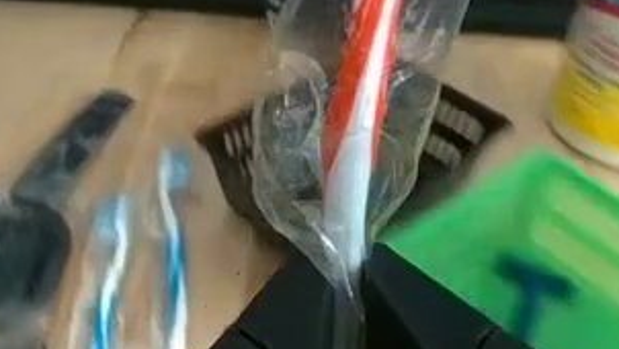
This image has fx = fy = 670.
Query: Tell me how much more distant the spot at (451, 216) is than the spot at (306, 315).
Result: 29.3 cm
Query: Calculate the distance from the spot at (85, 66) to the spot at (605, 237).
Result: 40.8 cm
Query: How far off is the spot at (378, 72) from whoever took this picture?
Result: 9.9 cm
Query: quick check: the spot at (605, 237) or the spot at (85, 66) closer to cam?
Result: the spot at (605, 237)
